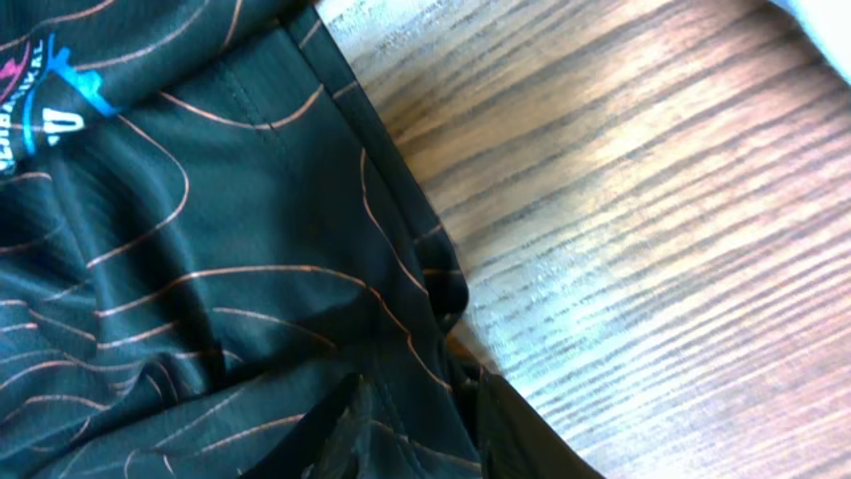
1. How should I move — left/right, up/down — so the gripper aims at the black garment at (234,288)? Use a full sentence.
The end effector points straight at the black garment at (234,288) after shifting 49 mm left and 12 mm up.
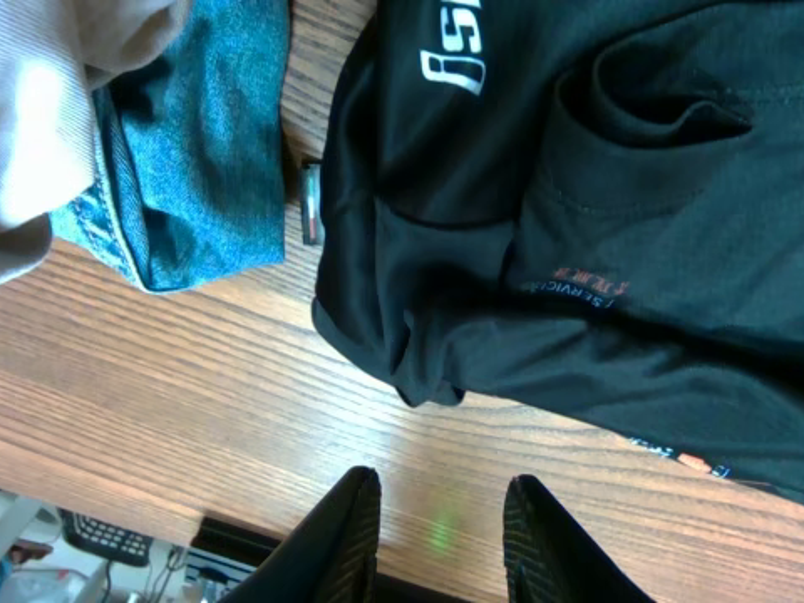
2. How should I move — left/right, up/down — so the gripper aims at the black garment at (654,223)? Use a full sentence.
The end effector points straight at the black garment at (654,223) after shifting 61 mm right and 23 mm up.
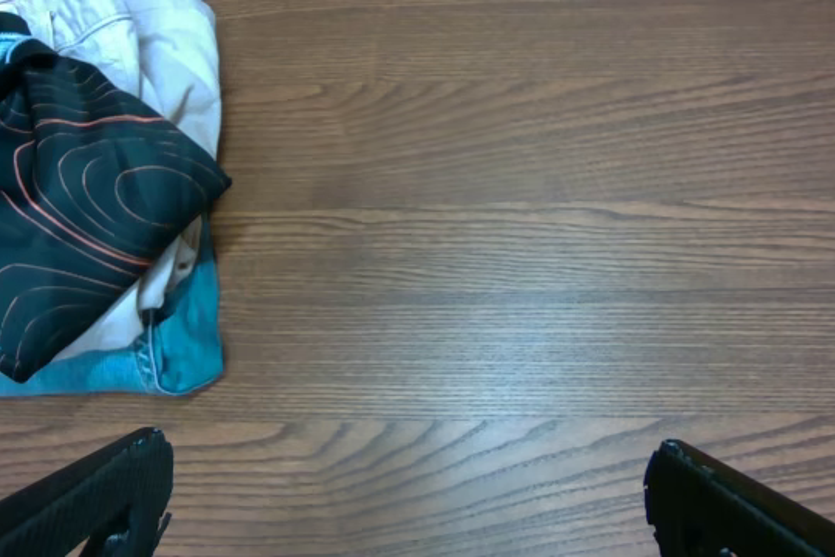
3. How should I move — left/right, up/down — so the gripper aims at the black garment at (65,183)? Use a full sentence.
The end effector points straight at the black garment at (65,183) after shifting 181 mm left and 3 mm up.
